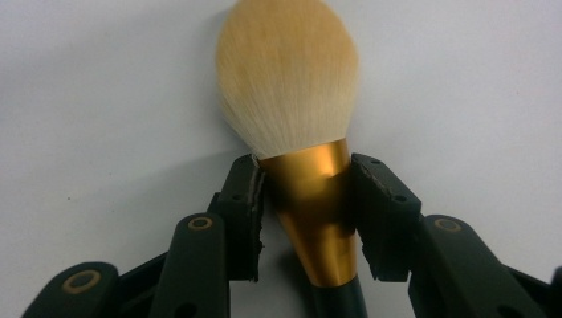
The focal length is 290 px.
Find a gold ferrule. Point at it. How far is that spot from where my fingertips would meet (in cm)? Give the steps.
Where the fingertips would meet: at (305, 178), depth ≈ 11.4 cm
Gold ferrule: at (306, 172), depth ≈ 8.4 cm
Ahead = object depth - fingertip depth = 8.4 - 11.4 = -3.0 cm
Right of the fingertips ≈ -0.2 cm
Down from the fingertips ≈ -0.3 cm
Distance = √(ahead² + right² + down²) = √((-3.0)² + (-0.2)² + (-0.3)²) = 3.0 cm
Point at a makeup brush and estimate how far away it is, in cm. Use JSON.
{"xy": [288, 61], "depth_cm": 8.2}
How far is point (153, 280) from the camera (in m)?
0.06
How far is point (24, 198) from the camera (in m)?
0.11
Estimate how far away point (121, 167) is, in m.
0.11
